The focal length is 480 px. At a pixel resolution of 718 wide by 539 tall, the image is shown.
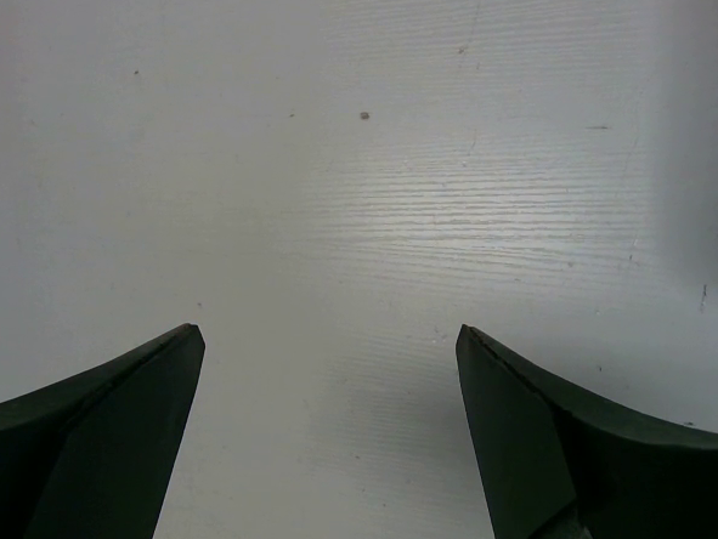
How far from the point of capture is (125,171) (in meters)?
0.393

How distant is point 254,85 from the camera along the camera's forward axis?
35.4cm

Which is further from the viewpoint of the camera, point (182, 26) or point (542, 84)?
point (182, 26)

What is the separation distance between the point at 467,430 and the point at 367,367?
7.5 cm

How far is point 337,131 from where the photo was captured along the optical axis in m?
0.332

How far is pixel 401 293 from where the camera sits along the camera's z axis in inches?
12.32

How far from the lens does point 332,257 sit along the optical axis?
0.330 m

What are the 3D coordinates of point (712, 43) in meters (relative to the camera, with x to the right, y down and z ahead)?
(0.190, -0.122, 0.262)

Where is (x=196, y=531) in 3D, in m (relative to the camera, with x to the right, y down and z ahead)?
(-0.127, 0.205, 0.360)

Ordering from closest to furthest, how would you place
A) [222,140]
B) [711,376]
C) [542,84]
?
[711,376], [542,84], [222,140]

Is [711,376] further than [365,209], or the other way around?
[365,209]

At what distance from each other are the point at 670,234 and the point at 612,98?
8.4cm

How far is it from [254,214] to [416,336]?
148 millimetres

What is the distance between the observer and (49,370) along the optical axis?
41.6 centimetres

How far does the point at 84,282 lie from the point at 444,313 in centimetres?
30.9

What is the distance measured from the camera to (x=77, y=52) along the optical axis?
414mm

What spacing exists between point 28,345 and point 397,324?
1.148 ft

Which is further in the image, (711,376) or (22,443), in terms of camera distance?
(711,376)

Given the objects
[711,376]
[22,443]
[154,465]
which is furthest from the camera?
[711,376]

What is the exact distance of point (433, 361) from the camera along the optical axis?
0.305 meters

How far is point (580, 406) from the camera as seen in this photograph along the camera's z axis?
8.6 centimetres

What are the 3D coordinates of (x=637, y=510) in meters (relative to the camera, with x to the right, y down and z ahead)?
(0.035, 0.030, 0.059)

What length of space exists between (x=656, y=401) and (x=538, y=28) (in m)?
0.228
